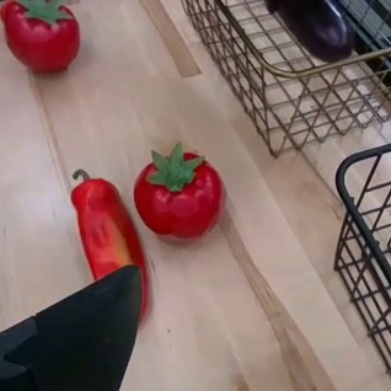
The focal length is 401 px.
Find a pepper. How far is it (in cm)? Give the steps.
Position in the image: (108, 240)
Edges: (85, 254), (138, 236)
Span in the image = √((138 - 85)² + (254 - 236)²) = 56 px
Actual span ≈ 4.3 cm
Depth = focal length · actual span / span in the image = 401 · 4.3 / 56 = 30.8 cm
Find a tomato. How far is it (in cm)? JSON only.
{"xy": [178, 195], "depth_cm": 28.4}
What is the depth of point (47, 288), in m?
0.306
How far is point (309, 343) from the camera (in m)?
0.298
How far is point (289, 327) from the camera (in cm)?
30.3
